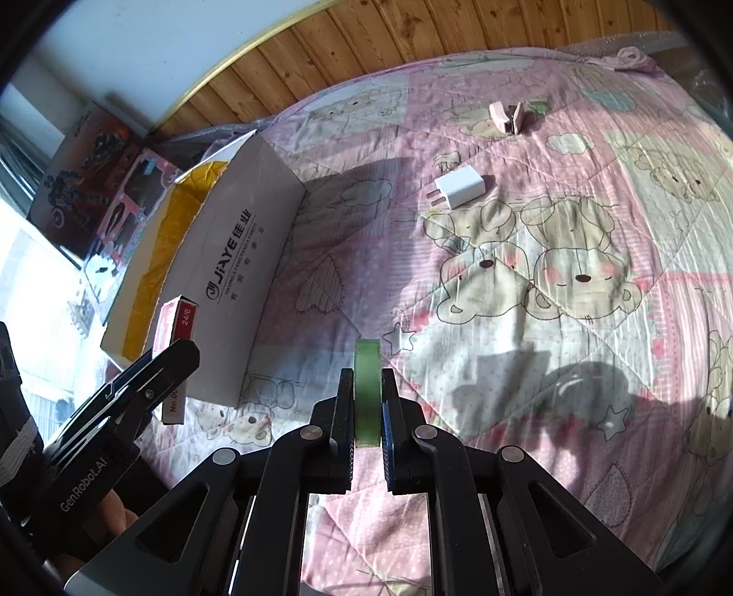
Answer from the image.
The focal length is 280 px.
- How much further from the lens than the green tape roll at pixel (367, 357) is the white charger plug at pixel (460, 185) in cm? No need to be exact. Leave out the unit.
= 13
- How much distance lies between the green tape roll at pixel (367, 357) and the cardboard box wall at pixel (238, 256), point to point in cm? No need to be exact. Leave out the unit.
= 22
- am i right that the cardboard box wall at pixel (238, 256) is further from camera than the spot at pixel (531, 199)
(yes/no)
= Yes
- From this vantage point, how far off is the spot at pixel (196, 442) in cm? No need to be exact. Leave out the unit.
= 27
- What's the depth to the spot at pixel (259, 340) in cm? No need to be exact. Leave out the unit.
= 29
